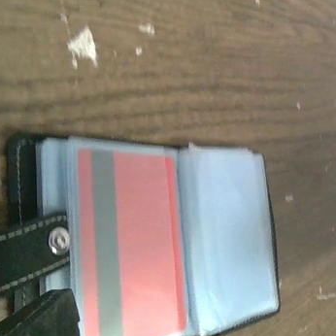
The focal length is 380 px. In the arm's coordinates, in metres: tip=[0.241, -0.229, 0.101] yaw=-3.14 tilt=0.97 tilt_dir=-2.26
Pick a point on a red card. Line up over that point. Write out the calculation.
Red card: pixel (132, 251)
Going straight down, the gripper lands at: (84, 297)
Gap right in the picture ≈ 0.021 m
Gap up in the picture ≈ 0.018 m
Picture right, in the arm's axes = (cos(yaw), sin(yaw)) = (cos(-3.14), sin(-3.14)) = (-1.000, -0.002)
Picture up, in the arm's axes = (-sin(yaw), cos(yaw)) = (0.002, -1.000)
Move = gap right × picture right + gap up × picture up = 0.021 × (-1.000, -0.002) + 0.018 × (0.002, -1.000) = (-0.021, -0.018) m
Target = tip + move = (0.241, -0.229) + (-0.021, -0.018) = (0.220, -0.247) m
Distance to move = √((-0.021)² + (-0.018)²) = 0.028 m
Lined up to begin with (within 0.02 m)? 0.028 ≥ 0.02, so no
